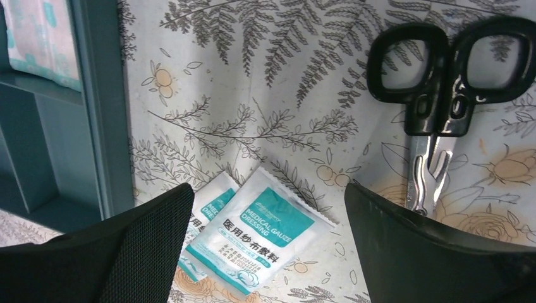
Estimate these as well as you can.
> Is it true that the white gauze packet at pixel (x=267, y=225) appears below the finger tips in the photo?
Yes.
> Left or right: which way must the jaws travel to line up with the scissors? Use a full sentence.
The lateral correction needed for the scissors is to the right.
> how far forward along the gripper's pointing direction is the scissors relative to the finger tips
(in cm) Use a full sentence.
For the fingertips to be even with the scissors, the arm must advance 1.1 cm.
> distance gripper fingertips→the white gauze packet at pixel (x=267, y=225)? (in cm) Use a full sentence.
The separation between the fingertips and the white gauze packet at pixel (x=267, y=225) measures 3.3 cm.
